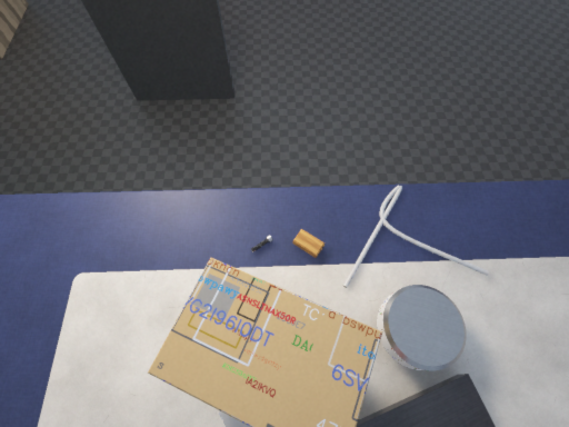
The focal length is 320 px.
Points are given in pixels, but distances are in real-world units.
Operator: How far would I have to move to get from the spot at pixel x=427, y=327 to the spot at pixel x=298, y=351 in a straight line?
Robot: ~0.203 metres
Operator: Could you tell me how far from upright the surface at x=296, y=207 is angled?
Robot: ~90 degrees
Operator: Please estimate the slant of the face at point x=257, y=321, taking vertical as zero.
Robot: ~90 degrees
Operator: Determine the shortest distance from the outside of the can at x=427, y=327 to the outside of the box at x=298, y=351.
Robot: ~0.047 metres
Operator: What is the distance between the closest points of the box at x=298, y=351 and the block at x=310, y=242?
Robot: ~0.085 metres
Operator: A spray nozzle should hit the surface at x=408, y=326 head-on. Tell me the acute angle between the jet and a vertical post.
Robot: ~0 degrees
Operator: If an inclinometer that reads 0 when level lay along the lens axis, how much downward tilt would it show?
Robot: ~65 degrees
